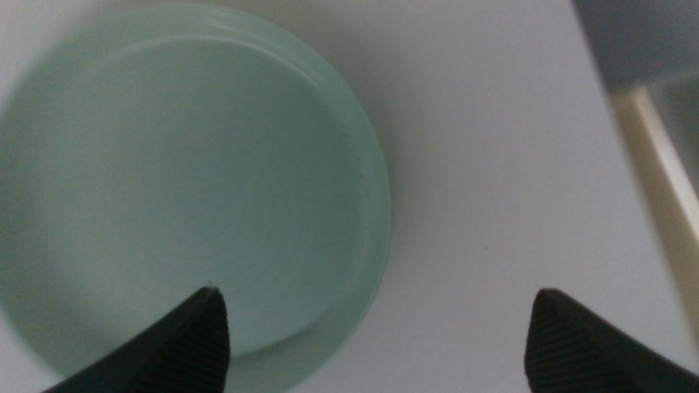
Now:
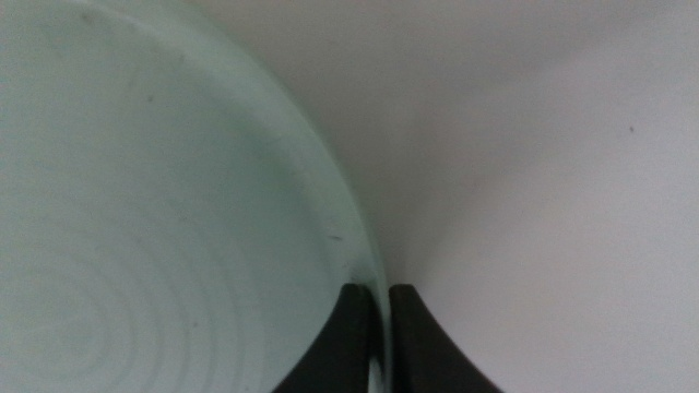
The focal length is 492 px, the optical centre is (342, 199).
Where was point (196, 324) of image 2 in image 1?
[266, 185]
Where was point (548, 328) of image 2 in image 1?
[449, 198]
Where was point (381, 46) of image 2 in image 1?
[373, 52]
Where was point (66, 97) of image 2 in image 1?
[220, 61]
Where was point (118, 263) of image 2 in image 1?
[231, 147]
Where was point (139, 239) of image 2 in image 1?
[244, 135]
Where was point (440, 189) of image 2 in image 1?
[397, 122]
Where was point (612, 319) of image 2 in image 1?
[480, 194]
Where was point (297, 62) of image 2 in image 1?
[333, 56]
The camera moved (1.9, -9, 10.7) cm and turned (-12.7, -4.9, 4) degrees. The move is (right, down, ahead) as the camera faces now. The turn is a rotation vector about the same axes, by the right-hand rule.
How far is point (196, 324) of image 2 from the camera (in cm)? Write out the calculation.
In image 1: (266, 185)
Lens distortion: small
Corrected for the turn = (266, 185) rotated by (12.7, 4.9, -4) degrees = (302, 78)
Shift in y = 78 - 324 = -246 px
Pixels from centre = 78 - 199 = -121 px
Depth = (focal length · move down - pixels from centre · move ahead) / shift = (492 · (-9) - (-121) · 10.7) / (-246) = (-4428 - (-1294.7)) / (-246) = -3133.3 / (-246) = 12.7 cm
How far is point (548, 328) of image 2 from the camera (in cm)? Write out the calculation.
In image 1: (449, 198)
Lens distortion: small
Corrected for the turn = (449, 198) rotated by (12.7, 4.9, -4) degrees = (493, 76)
Shift in y = 76 - 328 = -252 px
Pixels from centre = 76 - 199 = -123 px
Depth = (focal length · move down - pixels from centre · move ahead) / shift = (492 · (-9) - (-123) · 10.7) / (-252) = (-4428 - (-1316.1)) / (-252) = -3111.9 / (-252) = 12.3 cm
